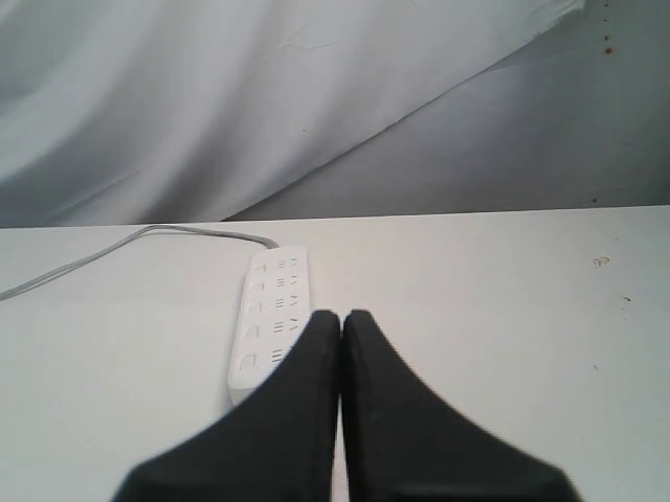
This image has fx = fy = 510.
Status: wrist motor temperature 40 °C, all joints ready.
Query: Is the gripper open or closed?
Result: Closed or nearly closed
Query: Where along the depth axis is the strip near x=270, y=315, counting from the camera (mm)?
Result: Approximately 504 millimeters
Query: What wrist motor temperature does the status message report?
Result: The wrist motor temperature is reported as 40 °C.
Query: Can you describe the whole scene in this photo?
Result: A white power strip with a grey cord lies on a mostly empty white surface. Behind the surface hangs a grey, wrinkled cloth-like backdrop. Two dark gripper fingers reach in from the bottom of the view.
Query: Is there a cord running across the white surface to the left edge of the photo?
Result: Yes, a grey cord runs off to the left edge.
